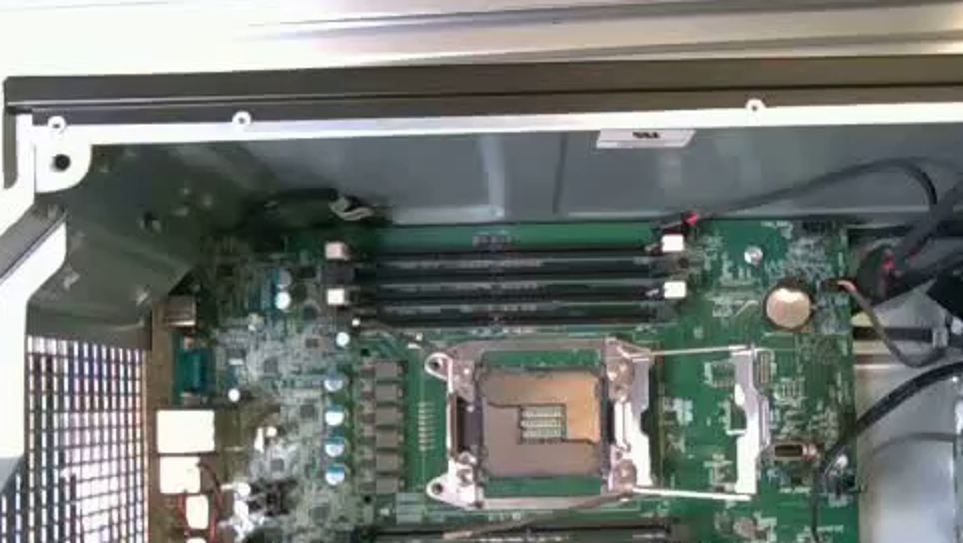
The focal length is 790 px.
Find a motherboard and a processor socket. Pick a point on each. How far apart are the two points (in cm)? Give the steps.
Motherboard: at (511, 443), depth ≈ 35.6 cm
Processor socket: at (543, 413), depth ≈ 35.7 cm
Gap in the image plane ≈ 2.0 cm
Depth gap = 35.7 - 35.6 = 0.1 cm
Straight-line distance = sqrt(gap in the image plane^2 + depth gap^2) = sqrt(2.0^2 + 0.1^2) = 2.0 cm
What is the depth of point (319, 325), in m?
0.36
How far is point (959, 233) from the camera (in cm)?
35.0
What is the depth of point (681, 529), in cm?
33.8
